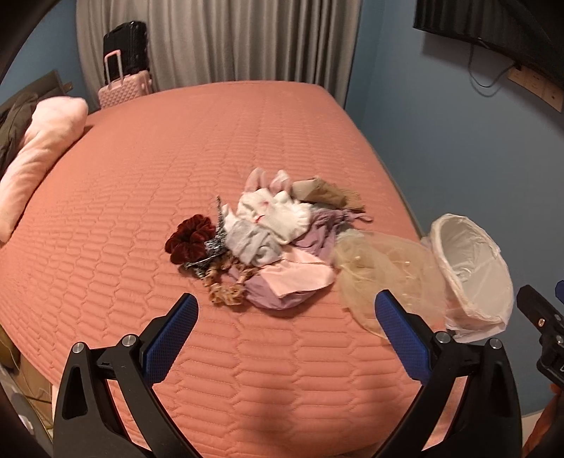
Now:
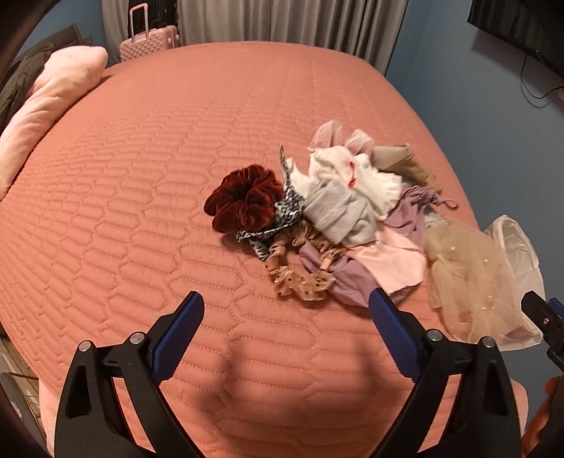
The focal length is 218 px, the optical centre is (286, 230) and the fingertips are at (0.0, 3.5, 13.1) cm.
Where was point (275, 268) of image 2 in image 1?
[209, 285]
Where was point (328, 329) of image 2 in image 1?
[249, 325]
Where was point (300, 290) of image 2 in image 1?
[224, 298]
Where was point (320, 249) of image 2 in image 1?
[240, 270]
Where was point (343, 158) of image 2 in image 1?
[259, 200]
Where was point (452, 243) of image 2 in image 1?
[357, 253]
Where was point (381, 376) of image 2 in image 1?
[293, 362]
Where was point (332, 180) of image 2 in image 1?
[239, 222]
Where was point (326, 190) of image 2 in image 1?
[234, 229]
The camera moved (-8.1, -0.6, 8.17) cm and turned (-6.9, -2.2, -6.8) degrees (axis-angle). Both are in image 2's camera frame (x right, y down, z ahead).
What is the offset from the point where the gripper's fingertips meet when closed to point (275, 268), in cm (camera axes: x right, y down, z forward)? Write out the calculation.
Match in image 1: (209, 285)
Lens distortion: too large to triangulate
Depth ≈ 17.7 cm
Right of the camera = (x - centre x) * depth / focal length = (275 - 286) * 17.7 / 218 = -0.9 cm
Down from the camera = (y - centre y) * depth / focal length = (268 - 230) * 17.7 / 218 = 3.1 cm
Offset = (right, down, depth) - fingertips = (-0.9, 3.1, 17.7) - (0.0, 3.5, 13.1) = (-0.9, -0.4, 4.6) cm
Would the fingertips close on that exact spot? no
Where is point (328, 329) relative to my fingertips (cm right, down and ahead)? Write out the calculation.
Match in image 1: (249, 325)
Lens distortion: too large to triangulate
Depth ≈ 16.9 cm
Right of the camera ≈ 3.5 cm
Down from the camera ≈ 8.3 cm
Offset = (right, down, depth) - fingertips = (3.5, 8.3, 16.9) - (0.0, 3.5, 13.1) = (3.5, 4.8, 3.8) cm
Would the fingertips close on that exact spot? no
